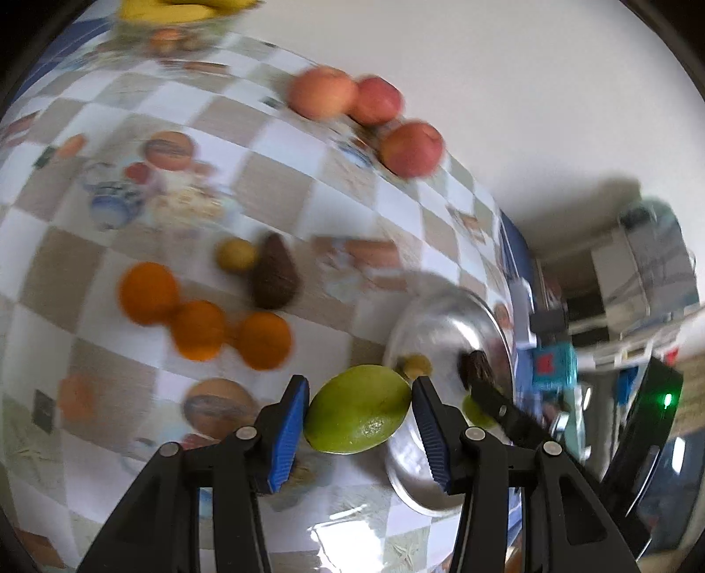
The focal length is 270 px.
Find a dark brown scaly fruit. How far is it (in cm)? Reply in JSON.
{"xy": [275, 281], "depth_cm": 15.9}
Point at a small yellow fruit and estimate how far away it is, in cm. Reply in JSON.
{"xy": [236, 255], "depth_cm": 15.4}
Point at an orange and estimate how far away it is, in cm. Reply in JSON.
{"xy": [148, 291], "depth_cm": 11.0}
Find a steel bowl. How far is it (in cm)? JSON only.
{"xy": [439, 325], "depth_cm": 27.6}
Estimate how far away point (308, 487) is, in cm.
16.3
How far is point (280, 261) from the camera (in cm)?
16.5
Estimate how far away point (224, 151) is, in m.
0.175
